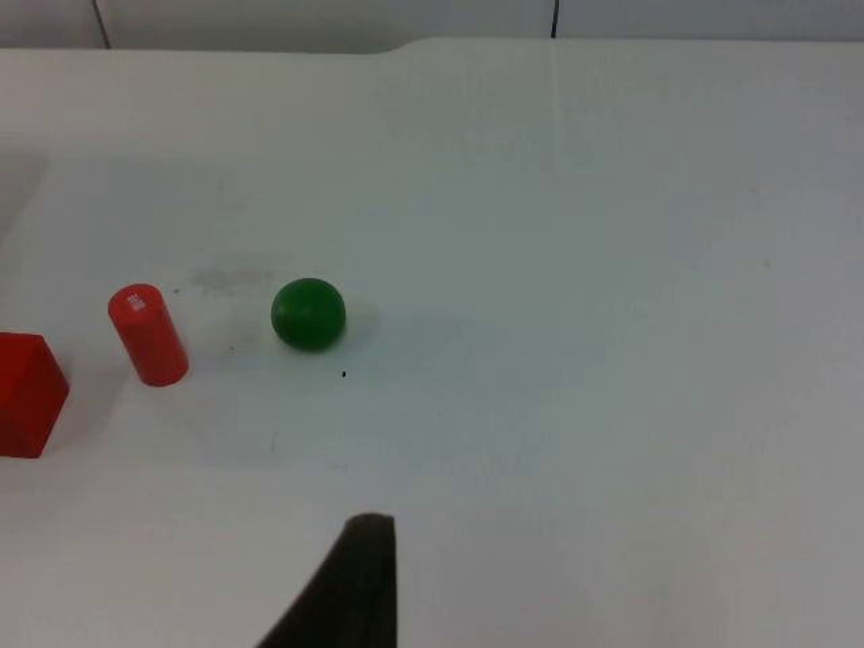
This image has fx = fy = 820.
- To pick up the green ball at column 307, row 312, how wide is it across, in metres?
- roughly 0.044 metres
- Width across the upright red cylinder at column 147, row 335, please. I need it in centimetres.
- roughly 2.7 centimetres
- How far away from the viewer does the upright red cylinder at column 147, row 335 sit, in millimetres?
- roughly 446 millimetres
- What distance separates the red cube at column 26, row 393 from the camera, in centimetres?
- roughly 43.1 centimetres
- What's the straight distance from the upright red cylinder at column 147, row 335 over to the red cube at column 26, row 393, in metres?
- roughly 0.066 metres
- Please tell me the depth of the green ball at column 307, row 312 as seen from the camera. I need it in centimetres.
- roughly 47.5 centimetres
